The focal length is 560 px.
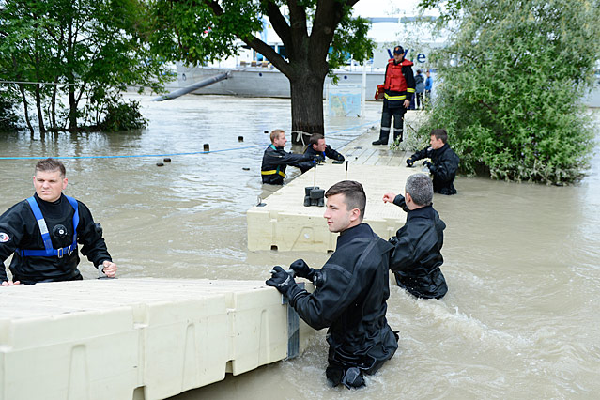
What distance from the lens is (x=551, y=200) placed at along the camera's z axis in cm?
877

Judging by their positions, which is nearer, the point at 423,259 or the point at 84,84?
the point at 423,259

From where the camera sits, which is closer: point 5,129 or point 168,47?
point 168,47

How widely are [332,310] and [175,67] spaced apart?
41.3m

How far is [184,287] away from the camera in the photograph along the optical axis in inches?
129

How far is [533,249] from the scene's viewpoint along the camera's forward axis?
6.26 m

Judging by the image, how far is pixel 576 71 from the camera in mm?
9633

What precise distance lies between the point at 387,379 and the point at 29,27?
12.1m

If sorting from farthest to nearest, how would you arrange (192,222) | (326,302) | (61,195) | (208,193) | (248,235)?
(208,193), (192,222), (248,235), (61,195), (326,302)

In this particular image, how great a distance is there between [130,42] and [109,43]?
592 millimetres

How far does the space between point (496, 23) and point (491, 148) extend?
2.23 meters

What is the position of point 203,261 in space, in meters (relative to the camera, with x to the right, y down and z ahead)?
(-1.00, 0.63, 5.77)

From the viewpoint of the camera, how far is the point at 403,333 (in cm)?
414

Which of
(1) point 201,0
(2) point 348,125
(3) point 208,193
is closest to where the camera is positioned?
(3) point 208,193

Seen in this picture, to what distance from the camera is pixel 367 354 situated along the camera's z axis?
3369mm

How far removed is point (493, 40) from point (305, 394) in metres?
8.40

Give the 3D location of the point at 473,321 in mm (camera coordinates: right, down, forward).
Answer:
(1329, 931, 4281)

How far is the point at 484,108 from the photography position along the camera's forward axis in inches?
408

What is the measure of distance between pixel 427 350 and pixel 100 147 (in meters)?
11.7

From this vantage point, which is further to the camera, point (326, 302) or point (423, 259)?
point (423, 259)

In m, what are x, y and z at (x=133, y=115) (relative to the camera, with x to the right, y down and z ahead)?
(-5.26, -2.66, 17.70)

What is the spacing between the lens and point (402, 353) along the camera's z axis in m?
3.83

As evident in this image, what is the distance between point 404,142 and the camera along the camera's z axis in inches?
453
